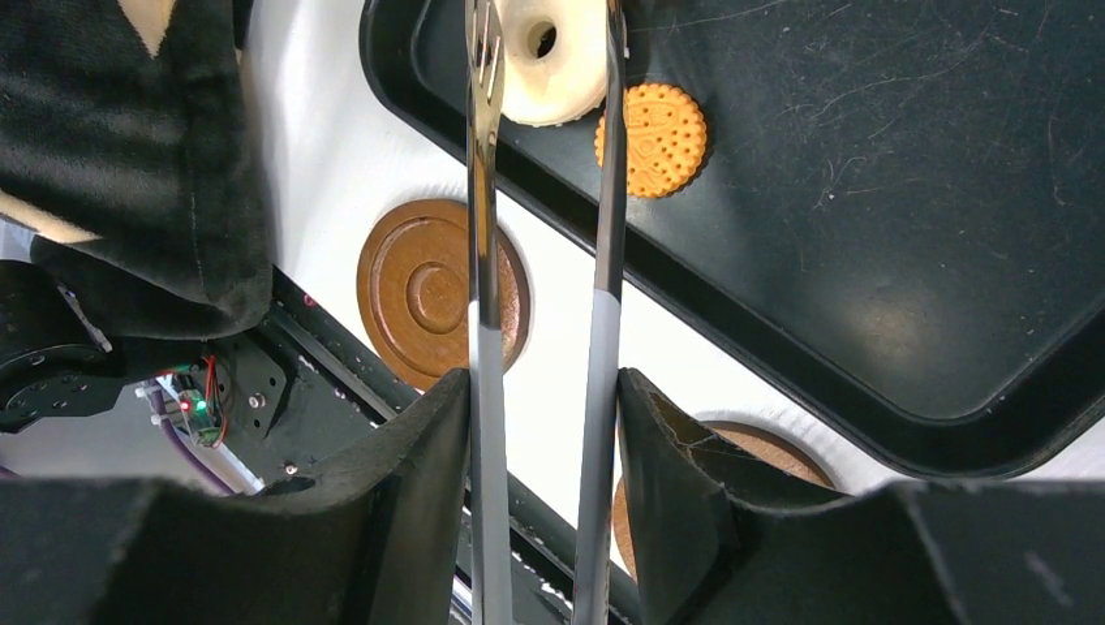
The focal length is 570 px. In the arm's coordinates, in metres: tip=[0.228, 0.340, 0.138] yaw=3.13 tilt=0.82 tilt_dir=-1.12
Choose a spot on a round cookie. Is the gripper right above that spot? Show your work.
Round cookie: pixel (665, 124)
Going straight down, the gripper lands at: (665, 306)
Offset right in the image ≈ 0.000 m
Offset up in the image ≈ 0.080 m
Image right, in the arm's axes = (cos(yaw), sin(yaw)) = (cos(3.13), sin(3.13)) = (-1.000, 0.012)
Image up, in the arm's axes = (-sin(yaw), cos(yaw)) = (-0.012, -1.000)
Move = offset right × image right + offset up × image up = 0.000 × (-1.000, 0.012) + 0.080 × (-0.012, -1.000) = (-0.001, -0.080) m
New position = tip + move = (0.228, 0.340) + (-0.001, -0.080) = (0.227, 0.260) m
Distance to move = √((-0.001)² + (-0.080)²) = 0.080 m
Lined up (within 0.02 m)? 0.080 ≥ 0.02, so no
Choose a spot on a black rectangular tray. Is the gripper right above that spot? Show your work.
Black rectangular tray: pixel (872, 250)
Going straight down, the gripper lands at: (665, 306)
Offset right in the image ≈ 0.083 m
Offset up in the image ≈ 0.029 m
Image right, in the arm's axes = (cos(yaw), sin(yaw)) = (cos(3.13), sin(3.13)) = (-1.000, 0.012)
Image up, in the arm's axes = (-sin(yaw), cos(yaw)) = (-0.012, -1.000)
Move = offset right × image right + offset up × image up = 0.083 × (-1.000, 0.012) + 0.029 × (-0.012, -1.000) = (-0.083, -0.028) m
New position = tip + move = (0.228, 0.340) + (-0.083, -0.028) = (0.145, 0.312) m
Distance to move = √((-0.083)² + (-0.028)²) = 0.088 m
Lined up (within 0.02 m)? 0.088 ≥ 0.02, so no
